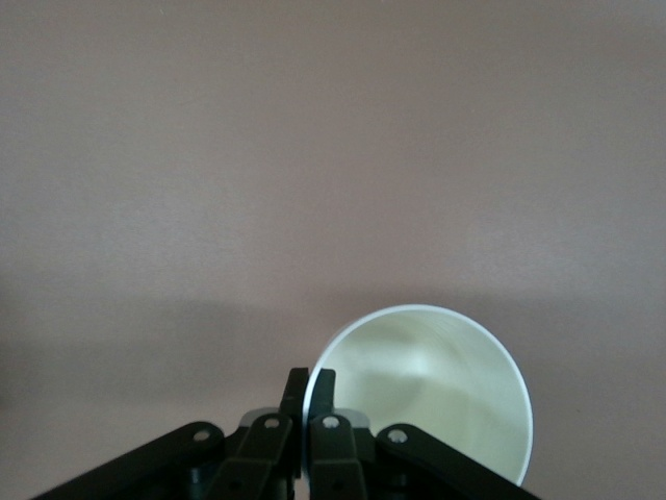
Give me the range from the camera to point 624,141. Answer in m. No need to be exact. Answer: 0.34
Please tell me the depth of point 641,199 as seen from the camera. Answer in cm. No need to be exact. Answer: 34
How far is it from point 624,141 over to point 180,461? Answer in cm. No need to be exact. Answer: 40
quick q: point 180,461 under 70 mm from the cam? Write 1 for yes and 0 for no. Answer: 0
